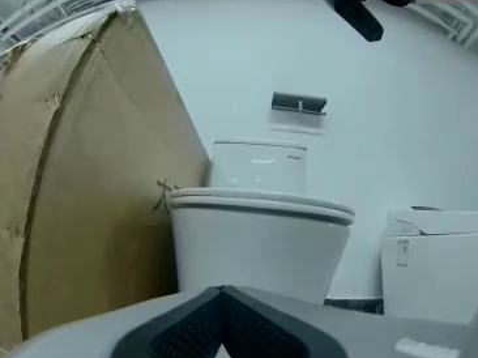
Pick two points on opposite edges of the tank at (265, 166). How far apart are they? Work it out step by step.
True span ~ 35.9 cm
Edge pixels: (211, 162), (305, 169)
Apparent span = sqrt((305 - 211)**2 + (169 - 162)**2) = 94 px
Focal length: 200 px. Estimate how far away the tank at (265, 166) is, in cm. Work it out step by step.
Depth = focal length * true span / apparent span = 200 * 35.9 / 94 = 76.4 cm
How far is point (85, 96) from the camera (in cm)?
18.5
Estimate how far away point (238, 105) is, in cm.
108.7
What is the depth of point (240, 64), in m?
1.147
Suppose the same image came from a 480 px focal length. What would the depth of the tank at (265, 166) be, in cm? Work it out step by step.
Depth = focal length * true span / apparent span = 480 * 35.9 / 94 = 183.3 cm
